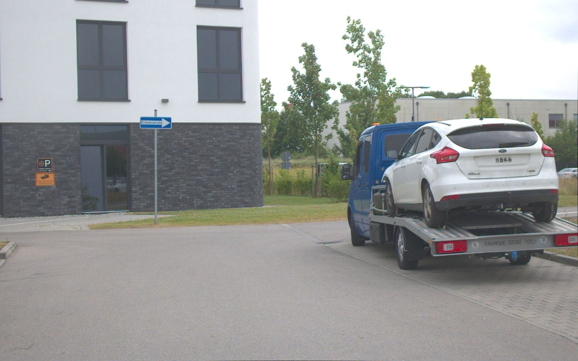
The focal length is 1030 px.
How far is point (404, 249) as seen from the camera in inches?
619

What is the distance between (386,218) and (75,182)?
17542 millimetres

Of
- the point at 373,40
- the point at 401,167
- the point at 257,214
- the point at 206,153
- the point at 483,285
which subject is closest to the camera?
the point at 483,285

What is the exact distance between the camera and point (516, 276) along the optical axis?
1410 centimetres

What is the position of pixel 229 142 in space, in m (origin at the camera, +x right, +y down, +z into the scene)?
(-1.94, -1.16, 34.80)

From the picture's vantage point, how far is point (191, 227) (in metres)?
25.6

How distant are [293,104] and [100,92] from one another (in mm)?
13660

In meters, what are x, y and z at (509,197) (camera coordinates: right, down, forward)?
(2.86, 0.26, 13.28)

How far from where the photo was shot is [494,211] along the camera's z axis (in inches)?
530

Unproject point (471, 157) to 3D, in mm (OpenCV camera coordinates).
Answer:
(2393, -251, 13362)

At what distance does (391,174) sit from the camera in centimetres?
1774

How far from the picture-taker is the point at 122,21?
33.1 m

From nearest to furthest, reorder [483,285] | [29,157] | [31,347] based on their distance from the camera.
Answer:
[31,347], [483,285], [29,157]

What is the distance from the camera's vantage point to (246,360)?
26.8 feet

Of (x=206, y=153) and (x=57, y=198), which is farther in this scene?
(x=206, y=153)

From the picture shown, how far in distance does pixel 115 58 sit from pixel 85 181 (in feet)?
13.6

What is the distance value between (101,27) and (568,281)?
2275cm

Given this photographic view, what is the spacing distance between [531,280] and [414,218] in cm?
278

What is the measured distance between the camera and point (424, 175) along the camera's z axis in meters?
14.6

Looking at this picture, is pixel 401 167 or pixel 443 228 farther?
pixel 401 167

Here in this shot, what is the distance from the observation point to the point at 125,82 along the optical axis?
33473mm

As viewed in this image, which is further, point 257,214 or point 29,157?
point 29,157

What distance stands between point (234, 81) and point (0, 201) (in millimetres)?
8861
